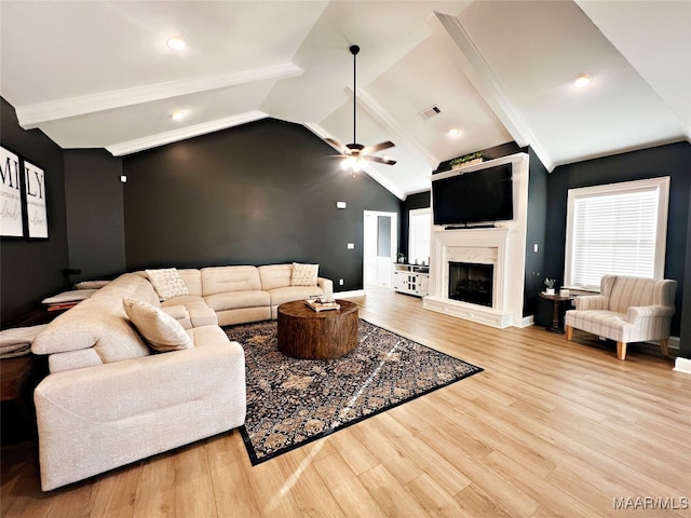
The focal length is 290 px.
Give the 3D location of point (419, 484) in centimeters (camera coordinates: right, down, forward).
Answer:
(41, 126, 161)

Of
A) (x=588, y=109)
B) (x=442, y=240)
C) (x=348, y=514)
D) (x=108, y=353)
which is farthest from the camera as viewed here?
(x=442, y=240)

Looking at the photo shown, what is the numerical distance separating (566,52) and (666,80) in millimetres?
972

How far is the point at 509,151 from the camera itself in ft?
14.9

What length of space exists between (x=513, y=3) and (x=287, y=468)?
4.34 meters

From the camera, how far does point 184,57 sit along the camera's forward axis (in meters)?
2.62

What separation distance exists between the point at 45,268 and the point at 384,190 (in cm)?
626

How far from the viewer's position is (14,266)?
248cm

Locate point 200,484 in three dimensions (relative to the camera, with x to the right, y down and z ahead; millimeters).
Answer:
(-807, 1251, 1603)

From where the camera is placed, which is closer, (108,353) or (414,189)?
(108,353)

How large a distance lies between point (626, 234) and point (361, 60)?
4352 mm

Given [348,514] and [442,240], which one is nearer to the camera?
[348,514]

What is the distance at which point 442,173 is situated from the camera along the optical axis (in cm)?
539

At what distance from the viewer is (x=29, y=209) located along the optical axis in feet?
8.89

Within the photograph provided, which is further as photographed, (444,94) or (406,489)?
(444,94)

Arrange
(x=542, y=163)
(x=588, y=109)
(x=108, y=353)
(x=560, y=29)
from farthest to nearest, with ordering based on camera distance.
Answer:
1. (x=542, y=163)
2. (x=588, y=109)
3. (x=560, y=29)
4. (x=108, y=353)

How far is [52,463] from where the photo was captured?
149cm

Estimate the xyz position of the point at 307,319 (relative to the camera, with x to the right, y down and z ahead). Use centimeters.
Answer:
(-42, 66, 312)

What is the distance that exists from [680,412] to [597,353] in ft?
4.18

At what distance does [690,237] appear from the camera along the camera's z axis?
2975 mm

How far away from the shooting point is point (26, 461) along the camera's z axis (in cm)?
176

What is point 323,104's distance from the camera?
4.95 m

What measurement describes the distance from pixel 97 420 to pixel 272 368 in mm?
1580
